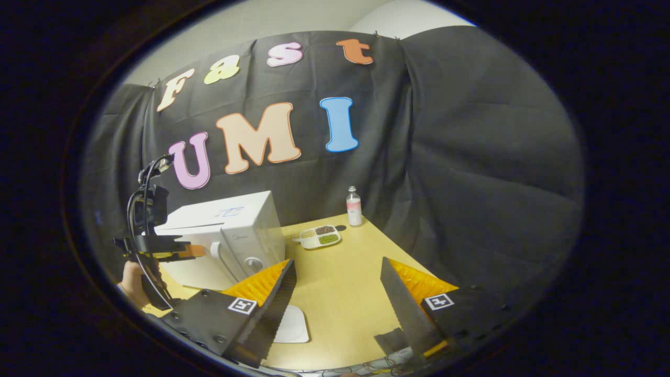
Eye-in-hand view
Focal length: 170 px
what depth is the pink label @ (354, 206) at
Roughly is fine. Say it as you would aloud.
Six hundred seventy-two millimetres

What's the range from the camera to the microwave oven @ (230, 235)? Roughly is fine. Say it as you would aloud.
Two hundred ninety-five millimetres

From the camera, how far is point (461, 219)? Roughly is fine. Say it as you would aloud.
Five hundred eighty-seven millimetres

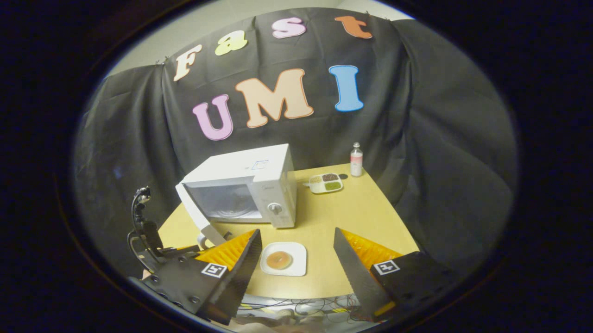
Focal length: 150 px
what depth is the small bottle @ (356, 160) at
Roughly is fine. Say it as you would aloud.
Six hundred seventy-two millimetres

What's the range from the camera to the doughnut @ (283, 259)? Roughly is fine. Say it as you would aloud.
Three hundred fifty-nine millimetres

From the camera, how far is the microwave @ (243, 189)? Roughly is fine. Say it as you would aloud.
Six hundred eighty-seven millimetres

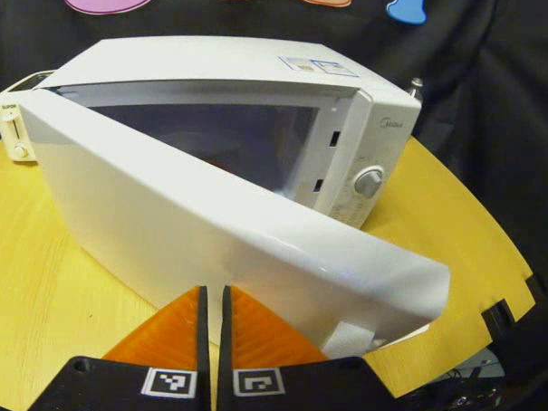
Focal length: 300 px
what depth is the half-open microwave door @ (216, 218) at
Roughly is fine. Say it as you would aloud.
One hundred twenty-two millimetres

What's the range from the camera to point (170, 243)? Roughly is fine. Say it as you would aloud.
One hundred fifty-six millimetres

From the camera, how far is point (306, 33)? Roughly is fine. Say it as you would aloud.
Five hundred thirty-five millimetres

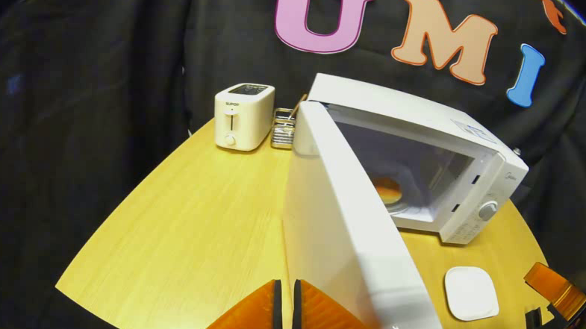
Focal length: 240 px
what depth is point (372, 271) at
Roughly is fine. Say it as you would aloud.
One hundred four millimetres

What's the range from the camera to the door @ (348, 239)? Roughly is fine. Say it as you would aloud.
One hundred twenty-six millimetres

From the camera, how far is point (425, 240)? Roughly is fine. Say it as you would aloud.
Three hundred ninety-nine millimetres

